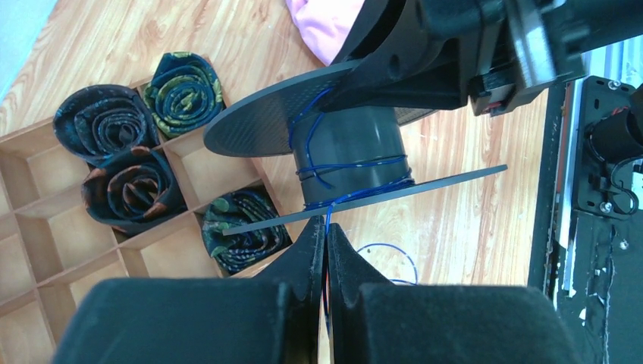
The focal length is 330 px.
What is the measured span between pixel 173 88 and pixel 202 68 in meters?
0.044

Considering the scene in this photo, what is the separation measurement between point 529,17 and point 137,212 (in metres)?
0.378

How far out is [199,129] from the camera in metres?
0.373

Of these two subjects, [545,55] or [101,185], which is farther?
[101,185]

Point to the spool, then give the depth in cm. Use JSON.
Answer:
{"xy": [258, 125], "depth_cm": 20.1}

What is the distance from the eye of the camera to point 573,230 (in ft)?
1.372

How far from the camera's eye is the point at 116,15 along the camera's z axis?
456 millimetres

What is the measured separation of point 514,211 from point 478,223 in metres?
0.052

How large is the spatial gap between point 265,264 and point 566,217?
0.387 m

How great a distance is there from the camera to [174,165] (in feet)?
1.211

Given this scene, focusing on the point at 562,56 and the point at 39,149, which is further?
the point at 39,149

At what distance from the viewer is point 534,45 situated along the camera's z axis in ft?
0.253

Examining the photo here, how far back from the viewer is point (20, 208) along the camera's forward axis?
344mm

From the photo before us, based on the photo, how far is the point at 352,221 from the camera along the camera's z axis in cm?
40.7

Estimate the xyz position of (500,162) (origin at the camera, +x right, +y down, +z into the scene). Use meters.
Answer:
(0.230, -0.030, 0.433)

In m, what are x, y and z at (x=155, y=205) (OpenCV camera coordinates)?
(-0.176, 0.021, 0.332)

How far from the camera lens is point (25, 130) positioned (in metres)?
0.364
